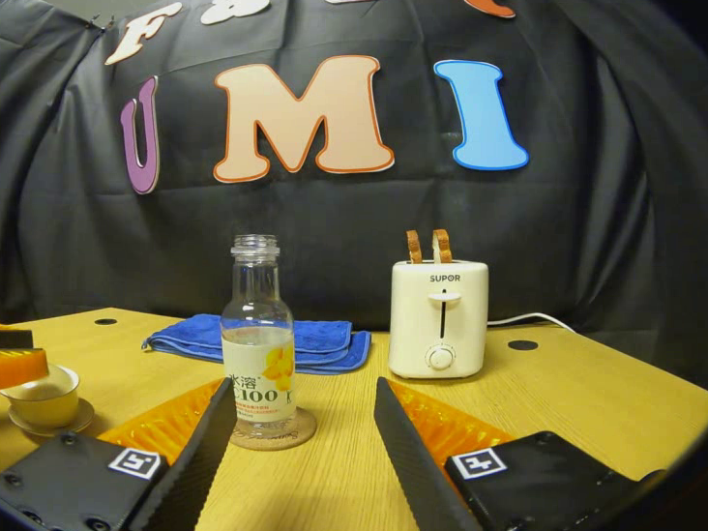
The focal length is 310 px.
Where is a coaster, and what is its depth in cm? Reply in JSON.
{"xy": [304, 425], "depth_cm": 24.9}
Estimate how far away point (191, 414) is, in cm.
10.4
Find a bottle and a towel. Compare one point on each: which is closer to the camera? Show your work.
Bottle: at (256, 318), depth ≈ 22.4 cm
Towel: at (330, 347), depth ≈ 43.9 cm
Compare the depths: 22.4 < 43.9
Closer: bottle
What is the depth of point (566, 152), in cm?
45.6
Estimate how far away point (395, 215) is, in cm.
56.1
